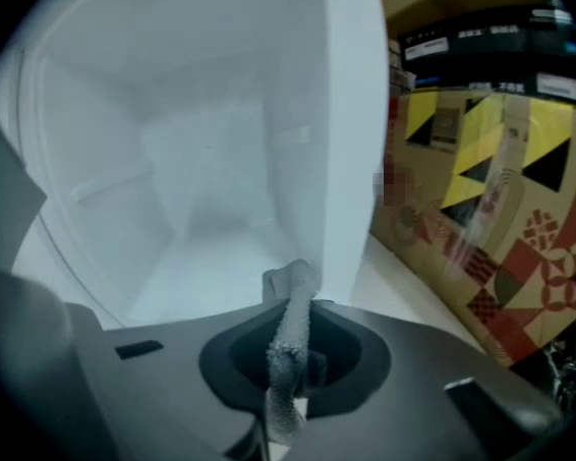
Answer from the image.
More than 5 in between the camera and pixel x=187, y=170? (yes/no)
yes
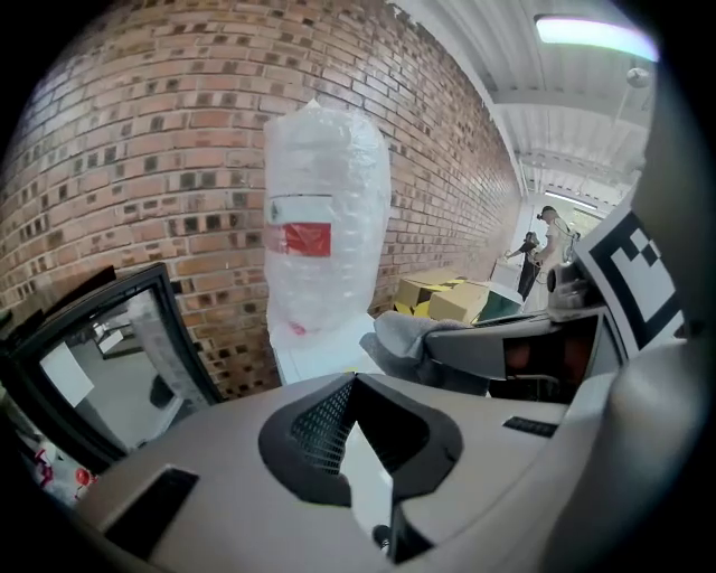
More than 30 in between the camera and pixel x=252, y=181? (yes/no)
no
